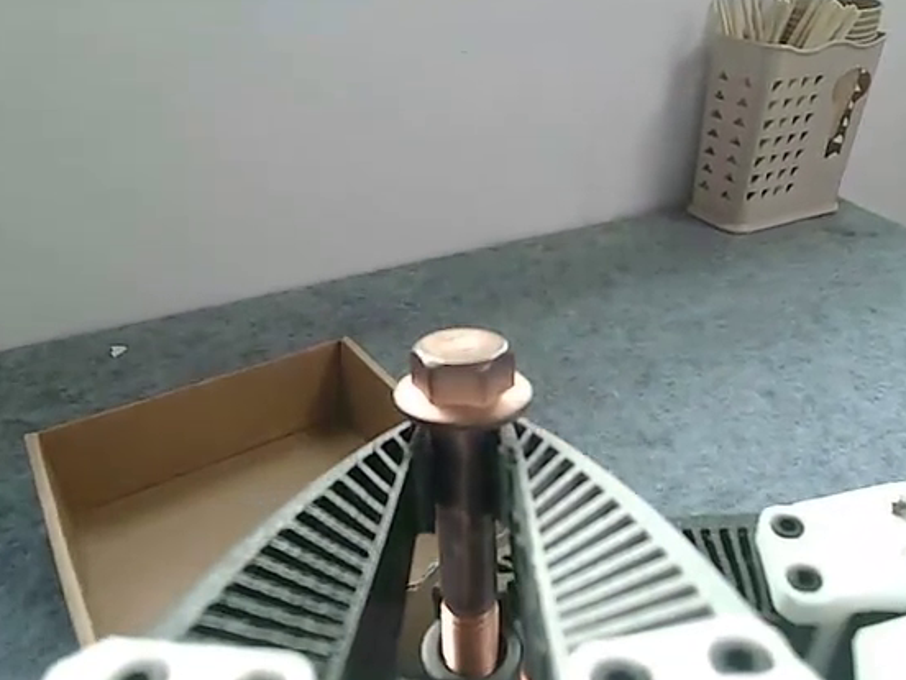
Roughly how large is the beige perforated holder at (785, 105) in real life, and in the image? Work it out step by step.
Actual size ≈ 15.8 cm
Edges: (772, 226), (798, 49)
Size in the image = √((798 - 772)² + (226 - 49)²) = 179 px
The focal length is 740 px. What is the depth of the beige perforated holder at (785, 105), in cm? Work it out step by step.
Distance from the camera = focal length × actual size / size in the image = 740 × 15.8 / 179 = 65.3 cm
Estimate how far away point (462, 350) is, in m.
0.12
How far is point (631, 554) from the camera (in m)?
0.09
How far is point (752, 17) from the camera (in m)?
0.64
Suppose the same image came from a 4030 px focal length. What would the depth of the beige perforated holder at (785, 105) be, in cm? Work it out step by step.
Distance from the camera = focal length × actual size / size in the image = 4030 × 15.8 / 179 = 355.7 cm
